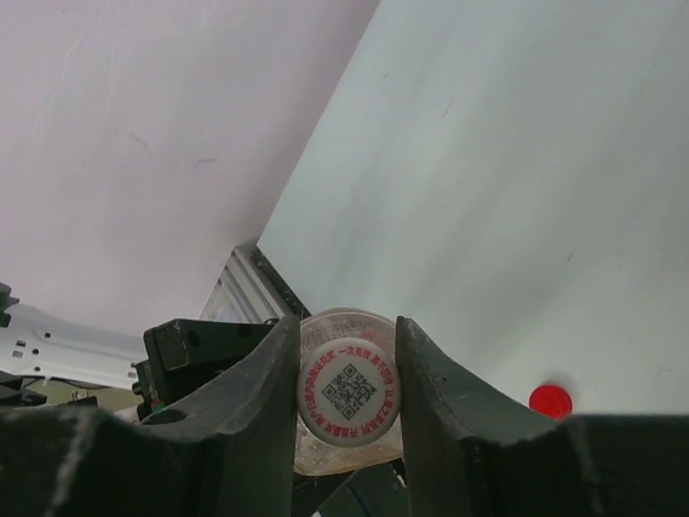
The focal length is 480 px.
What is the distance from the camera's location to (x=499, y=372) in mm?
423

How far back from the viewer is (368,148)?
0.643 m

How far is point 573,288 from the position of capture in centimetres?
39.2

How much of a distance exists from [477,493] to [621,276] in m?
0.371

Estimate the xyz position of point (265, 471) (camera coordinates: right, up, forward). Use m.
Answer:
(-0.015, -0.039, 0.086)

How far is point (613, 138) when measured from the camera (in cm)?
39.8

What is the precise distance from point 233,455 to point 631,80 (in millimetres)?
461

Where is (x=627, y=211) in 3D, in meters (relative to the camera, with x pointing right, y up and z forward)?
(0.228, 0.038, 0.375)

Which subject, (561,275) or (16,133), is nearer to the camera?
(561,275)

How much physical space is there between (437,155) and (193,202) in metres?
0.422

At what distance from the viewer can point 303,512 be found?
225mm

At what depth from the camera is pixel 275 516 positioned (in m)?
0.096

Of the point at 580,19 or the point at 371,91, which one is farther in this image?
the point at 371,91

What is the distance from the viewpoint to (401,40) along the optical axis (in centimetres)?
64.8

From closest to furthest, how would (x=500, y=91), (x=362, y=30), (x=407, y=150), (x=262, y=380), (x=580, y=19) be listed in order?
(x=262, y=380)
(x=580, y=19)
(x=500, y=91)
(x=407, y=150)
(x=362, y=30)

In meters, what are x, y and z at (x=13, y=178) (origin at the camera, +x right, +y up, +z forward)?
(-0.442, 0.107, 0.639)

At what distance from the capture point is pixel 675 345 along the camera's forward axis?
12.90 inches

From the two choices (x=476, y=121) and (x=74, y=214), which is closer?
(x=476, y=121)

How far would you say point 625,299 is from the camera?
14.16 inches

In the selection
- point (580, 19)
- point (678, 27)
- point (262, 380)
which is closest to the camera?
point (262, 380)

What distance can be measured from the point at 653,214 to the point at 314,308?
0.414m

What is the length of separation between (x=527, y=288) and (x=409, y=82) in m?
0.327

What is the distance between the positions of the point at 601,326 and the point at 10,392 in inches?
15.81
